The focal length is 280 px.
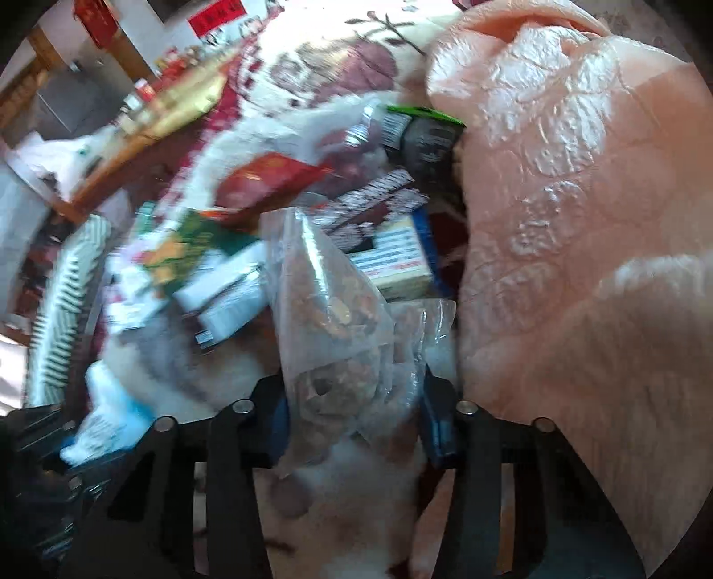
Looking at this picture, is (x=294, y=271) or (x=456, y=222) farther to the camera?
(x=456, y=222)

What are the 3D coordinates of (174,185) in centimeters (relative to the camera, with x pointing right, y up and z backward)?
(-22.1, 13.2, -26.8)

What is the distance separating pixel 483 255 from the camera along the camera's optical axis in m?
0.113

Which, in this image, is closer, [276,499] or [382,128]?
[276,499]

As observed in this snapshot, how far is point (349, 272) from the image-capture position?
97mm

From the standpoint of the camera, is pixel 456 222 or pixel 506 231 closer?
pixel 506 231

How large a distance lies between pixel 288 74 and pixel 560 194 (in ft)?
1.172

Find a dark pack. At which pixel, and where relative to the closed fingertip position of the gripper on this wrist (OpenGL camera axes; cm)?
(428, 133), offset (4.0, 12.3, 0.1)

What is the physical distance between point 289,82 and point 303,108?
0.061 m

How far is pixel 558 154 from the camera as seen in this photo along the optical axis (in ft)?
0.239

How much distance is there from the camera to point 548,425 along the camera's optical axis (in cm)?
6.1

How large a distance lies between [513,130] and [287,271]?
112mm

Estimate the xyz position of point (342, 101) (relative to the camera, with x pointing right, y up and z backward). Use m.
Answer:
(-0.013, 0.220, -0.262)

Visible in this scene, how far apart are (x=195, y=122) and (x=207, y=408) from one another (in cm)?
56.5

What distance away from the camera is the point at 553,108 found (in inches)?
2.67

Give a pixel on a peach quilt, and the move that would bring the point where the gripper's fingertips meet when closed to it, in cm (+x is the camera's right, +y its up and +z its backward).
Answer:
(579,223), offset (8.8, 6.3, 5.1)

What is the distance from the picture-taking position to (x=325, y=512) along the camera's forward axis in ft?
0.349

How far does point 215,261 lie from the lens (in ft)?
0.371

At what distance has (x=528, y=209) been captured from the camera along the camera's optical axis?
9.0 centimetres

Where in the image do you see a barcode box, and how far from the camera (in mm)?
(392,263), 132 mm
